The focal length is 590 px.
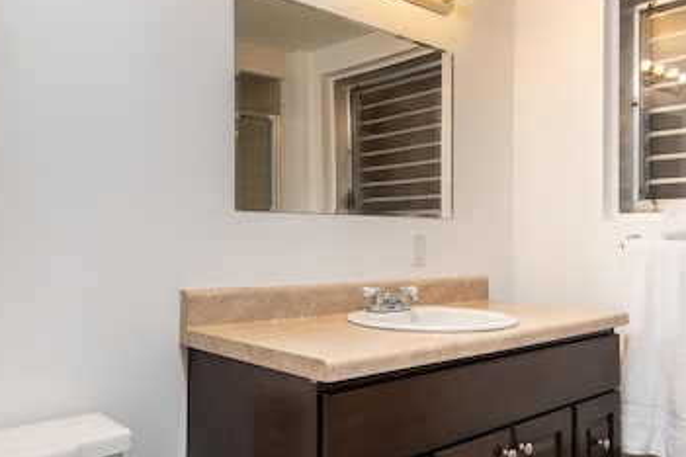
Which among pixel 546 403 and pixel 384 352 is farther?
pixel 546 403

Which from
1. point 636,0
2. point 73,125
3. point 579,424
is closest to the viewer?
point 73,125

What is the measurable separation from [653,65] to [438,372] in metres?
1.52

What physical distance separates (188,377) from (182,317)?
157 millimetres

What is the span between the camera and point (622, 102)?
7.04 feet

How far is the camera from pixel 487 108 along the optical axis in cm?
232

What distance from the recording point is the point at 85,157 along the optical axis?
54.8 inches

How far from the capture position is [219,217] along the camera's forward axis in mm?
1603

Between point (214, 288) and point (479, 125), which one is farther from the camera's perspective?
point (479, 125)

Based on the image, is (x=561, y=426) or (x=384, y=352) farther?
(x=561, y=426)

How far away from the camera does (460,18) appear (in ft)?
7.30

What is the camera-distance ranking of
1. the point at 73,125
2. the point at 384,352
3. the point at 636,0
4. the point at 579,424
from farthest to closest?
the point at 636,0 > the point at 579,424 > the point at 73,125 > the point at 384,352

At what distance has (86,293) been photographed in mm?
1387

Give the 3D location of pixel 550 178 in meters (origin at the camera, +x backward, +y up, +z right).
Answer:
(-2.29, 0.20, 0.82)

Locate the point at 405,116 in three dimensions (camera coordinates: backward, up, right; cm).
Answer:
(-204, 39, 22)

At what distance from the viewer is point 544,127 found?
2.32 m

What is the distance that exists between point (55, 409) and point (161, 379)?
242mm

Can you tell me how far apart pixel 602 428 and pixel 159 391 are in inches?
50.8

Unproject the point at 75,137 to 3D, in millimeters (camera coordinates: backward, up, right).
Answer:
(-1380, 204, -600)

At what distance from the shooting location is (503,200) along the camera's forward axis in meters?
2.37

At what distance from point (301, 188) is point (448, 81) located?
0.78 m

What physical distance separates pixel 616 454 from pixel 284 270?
3.89 ft

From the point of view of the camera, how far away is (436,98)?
214cm
